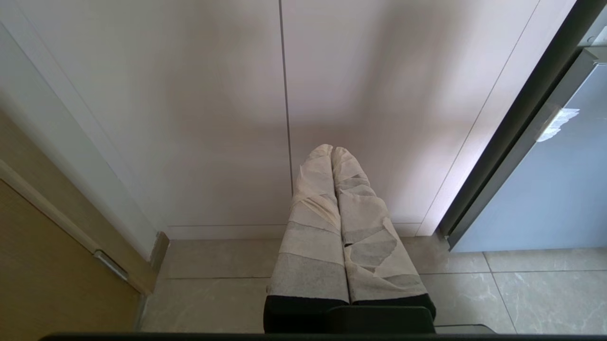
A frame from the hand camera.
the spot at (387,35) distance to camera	59.4 cm
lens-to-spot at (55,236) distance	65.8 cm
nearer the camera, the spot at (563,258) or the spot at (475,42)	the spot at (475,42)
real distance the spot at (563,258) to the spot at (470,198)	52.0 cm
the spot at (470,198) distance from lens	98.3 cm
